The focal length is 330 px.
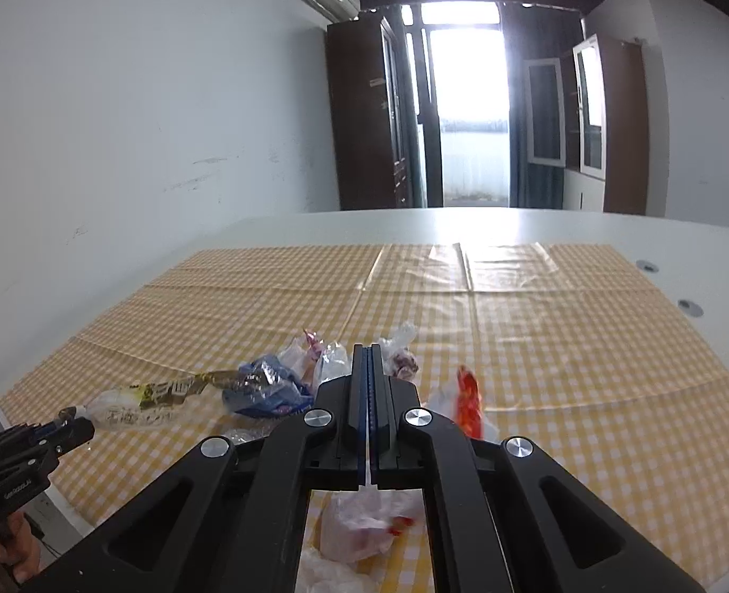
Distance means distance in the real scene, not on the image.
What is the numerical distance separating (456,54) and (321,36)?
164.6 centimetres

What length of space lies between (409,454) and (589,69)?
3002 millimetres

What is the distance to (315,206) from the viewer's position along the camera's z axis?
2114 millimetres

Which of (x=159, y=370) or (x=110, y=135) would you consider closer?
(x=159, y=370)

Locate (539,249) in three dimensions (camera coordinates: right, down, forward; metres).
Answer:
(0.414, -0.105, 0.683)

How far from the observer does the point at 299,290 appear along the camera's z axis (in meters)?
0.61

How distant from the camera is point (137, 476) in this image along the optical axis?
0.24 meters

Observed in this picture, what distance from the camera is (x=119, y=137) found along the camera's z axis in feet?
2.19

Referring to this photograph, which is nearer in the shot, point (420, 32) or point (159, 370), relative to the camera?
point (159, 370)

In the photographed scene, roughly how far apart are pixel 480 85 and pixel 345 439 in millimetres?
3740

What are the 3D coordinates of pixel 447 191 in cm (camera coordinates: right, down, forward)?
(94.5, -118.2, 348.1)

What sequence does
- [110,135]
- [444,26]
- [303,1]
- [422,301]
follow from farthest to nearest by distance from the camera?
[444,26], [303,1], [110,135], [422,301]

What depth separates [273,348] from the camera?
457mm

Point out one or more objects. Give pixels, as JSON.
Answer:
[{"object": "crumpled blue wrapper", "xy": [271, 391]}, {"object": "clear wrapper", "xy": [153, 399]}, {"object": "red strip", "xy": [469, 407]}, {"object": "white bag", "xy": [359, 532]}]

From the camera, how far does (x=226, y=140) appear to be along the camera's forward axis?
1.17 m

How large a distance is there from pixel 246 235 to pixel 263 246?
186 millimetres

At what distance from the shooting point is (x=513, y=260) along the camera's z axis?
0.65 metres

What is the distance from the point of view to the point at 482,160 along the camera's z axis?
3209mm
